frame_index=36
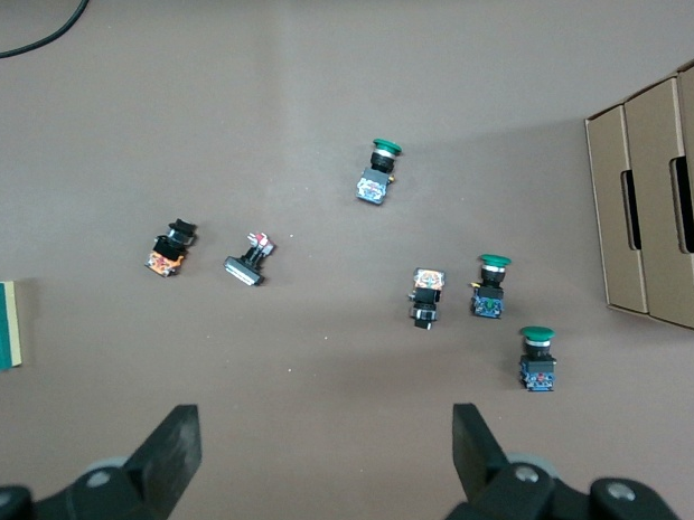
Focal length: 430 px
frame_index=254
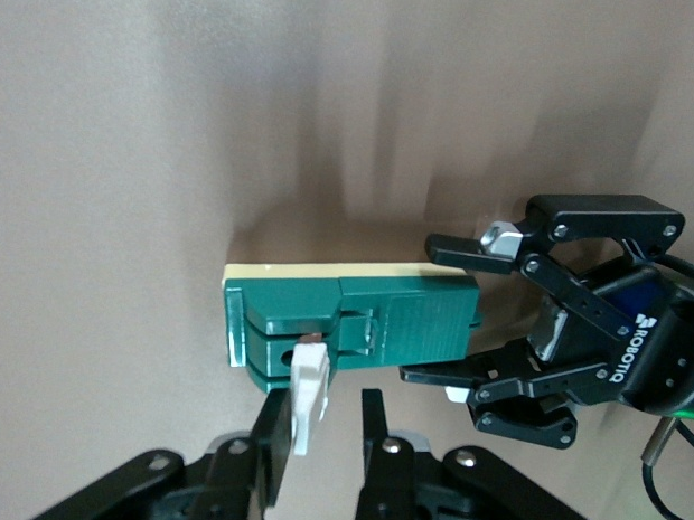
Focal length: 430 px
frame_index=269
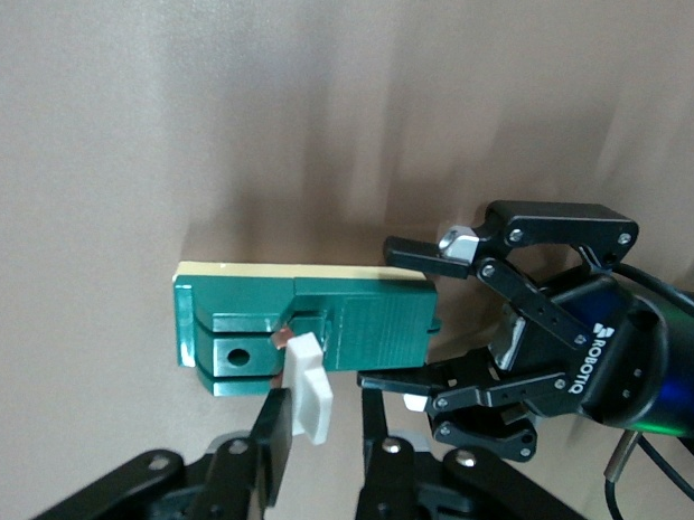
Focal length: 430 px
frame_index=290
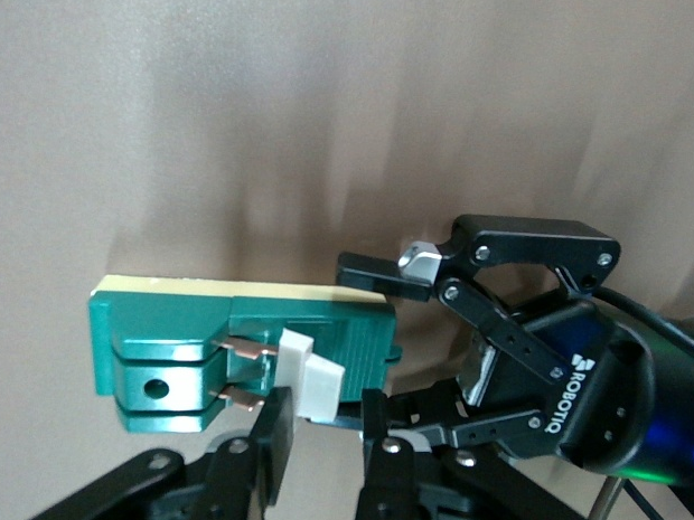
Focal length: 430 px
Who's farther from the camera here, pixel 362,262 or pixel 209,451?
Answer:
pixel 362,262
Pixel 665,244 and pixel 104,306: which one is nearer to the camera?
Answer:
pixel 104,306
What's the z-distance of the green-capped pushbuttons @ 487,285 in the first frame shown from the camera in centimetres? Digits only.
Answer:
55
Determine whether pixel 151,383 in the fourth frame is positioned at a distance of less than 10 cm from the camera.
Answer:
no
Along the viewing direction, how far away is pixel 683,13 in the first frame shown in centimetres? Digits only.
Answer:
53
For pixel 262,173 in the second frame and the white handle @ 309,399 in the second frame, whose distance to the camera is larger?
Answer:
pixel 262,173 in the second frame
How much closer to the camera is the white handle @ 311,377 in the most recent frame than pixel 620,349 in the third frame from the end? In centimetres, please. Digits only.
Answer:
5
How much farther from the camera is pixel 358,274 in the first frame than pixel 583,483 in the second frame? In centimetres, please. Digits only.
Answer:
25
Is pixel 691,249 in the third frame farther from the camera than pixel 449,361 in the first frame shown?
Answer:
no
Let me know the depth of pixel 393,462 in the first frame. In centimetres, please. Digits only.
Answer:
59
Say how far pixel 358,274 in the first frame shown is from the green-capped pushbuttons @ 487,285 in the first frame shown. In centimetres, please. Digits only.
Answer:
17
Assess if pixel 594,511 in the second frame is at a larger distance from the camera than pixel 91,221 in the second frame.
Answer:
yes
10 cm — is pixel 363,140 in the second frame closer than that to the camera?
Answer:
no
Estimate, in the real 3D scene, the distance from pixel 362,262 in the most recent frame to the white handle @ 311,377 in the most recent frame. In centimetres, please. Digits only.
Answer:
5
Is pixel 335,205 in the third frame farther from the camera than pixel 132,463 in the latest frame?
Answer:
yes
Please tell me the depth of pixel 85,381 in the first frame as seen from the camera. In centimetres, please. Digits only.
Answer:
62
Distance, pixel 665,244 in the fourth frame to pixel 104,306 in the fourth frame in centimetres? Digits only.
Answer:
27
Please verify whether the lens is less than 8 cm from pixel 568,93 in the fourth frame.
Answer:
no
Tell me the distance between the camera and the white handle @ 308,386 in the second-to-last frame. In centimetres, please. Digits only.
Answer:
15
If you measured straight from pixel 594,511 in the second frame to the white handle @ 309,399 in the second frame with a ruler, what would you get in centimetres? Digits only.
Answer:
34
